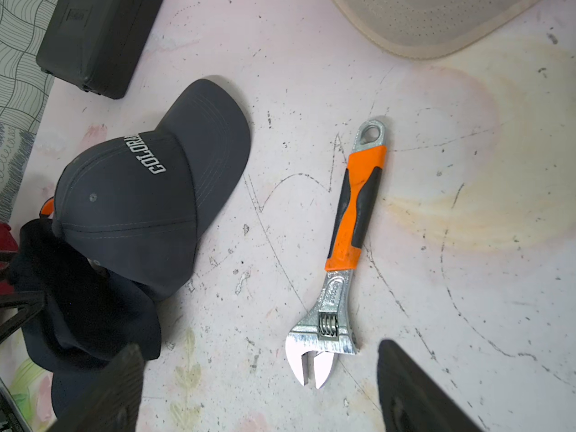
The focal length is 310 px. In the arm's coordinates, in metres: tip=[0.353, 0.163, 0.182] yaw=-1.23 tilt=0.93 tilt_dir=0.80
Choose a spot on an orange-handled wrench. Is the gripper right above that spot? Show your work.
Orange-handled wrench: at (346, 226)
Going straight down, the gripper lands at: (370, 326)
Offset right in the picture ≈ -0.007 m
Offset up in the picture ≈ 0.067 m
Picture right, in the arm's axes = (cos(yaw), sin(yaw)) = (cos(-1.23), sin(-1.23)) = (0.334, -0.942)
Picture up, in the arm's axes = (-sin(yaw), cos(yaw)) = (0.942, 0.334)
Move = offset right × picture right + offset up × picture up = -0.007 × (0.334, -0.942) + 0.067 × (0.942, 0.334) = (0.061, 0.029) m
Target = tip + move = (0.353, 0.163) + (0.061, 0.029) = (0.414, 0.192) m
Length of the move = √(0.061² + 0.029²) = 0.068 m
Lined up (within 0.02 m)? 0.068 ≥ 0.02, so no
